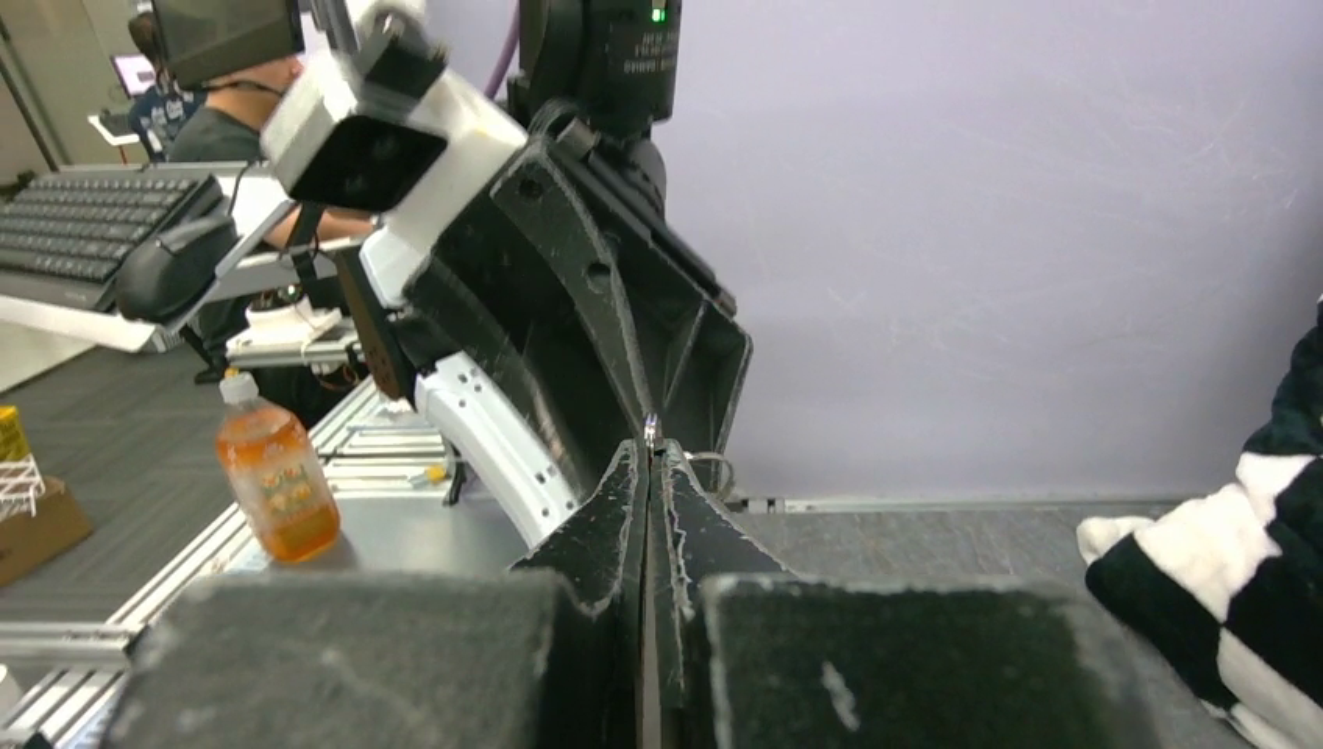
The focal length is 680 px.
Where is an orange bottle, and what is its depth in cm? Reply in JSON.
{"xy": [264, 448], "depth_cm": 66.3}
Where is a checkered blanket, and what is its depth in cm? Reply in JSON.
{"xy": [1205, 576], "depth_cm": 45.3}
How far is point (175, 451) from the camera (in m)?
2.663
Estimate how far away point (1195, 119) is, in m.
0.581
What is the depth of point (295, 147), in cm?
19.6
